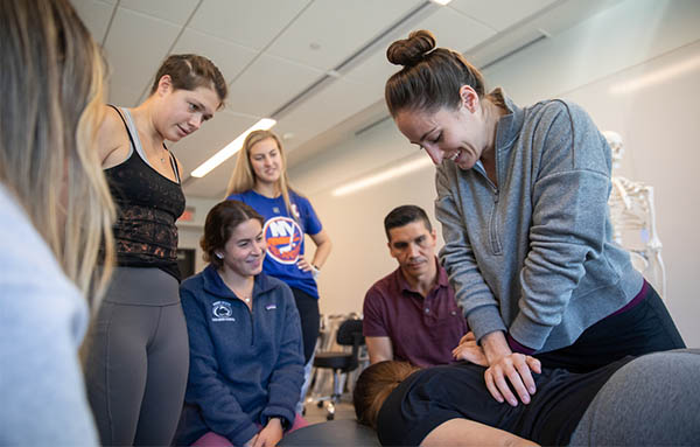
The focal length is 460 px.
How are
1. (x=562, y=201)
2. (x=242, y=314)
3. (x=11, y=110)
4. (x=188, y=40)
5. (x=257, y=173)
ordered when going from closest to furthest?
1. (x=11, y=110)
2. (x=562, y=201)
3. (x=242, y=314)
4. (x=257, y=173)
5. (x=188, y=40)

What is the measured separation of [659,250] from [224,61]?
3.46 metres

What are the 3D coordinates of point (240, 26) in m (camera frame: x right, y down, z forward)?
(-0.79, -1.43, 3.37)

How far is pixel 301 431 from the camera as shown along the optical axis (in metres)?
1.41

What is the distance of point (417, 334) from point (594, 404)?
1.39m

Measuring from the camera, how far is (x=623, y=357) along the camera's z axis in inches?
40.2

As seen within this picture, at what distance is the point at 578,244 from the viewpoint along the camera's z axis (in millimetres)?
1033

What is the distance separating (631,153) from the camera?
3.26m

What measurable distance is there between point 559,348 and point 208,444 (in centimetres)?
114

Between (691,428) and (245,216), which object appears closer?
(691,428)

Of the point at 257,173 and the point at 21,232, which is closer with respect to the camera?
the point at 21,232

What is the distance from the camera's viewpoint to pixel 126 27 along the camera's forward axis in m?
3.36

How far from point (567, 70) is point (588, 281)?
10.3 ft

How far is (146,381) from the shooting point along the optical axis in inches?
49.4

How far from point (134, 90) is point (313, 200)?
3475 millimetres

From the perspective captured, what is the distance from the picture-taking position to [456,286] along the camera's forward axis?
4.29 feet

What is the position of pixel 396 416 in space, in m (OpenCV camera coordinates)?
(0.10, 0.43, 1.04)

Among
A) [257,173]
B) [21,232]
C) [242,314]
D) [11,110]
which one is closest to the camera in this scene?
[21,232]

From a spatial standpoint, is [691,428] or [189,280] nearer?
[691,428]

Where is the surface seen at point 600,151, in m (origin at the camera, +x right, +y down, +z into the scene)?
(0.59, -0.17, 1.09)

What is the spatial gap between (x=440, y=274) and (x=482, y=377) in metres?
1.20

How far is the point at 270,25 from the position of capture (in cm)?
338

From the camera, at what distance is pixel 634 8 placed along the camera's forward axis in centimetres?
328
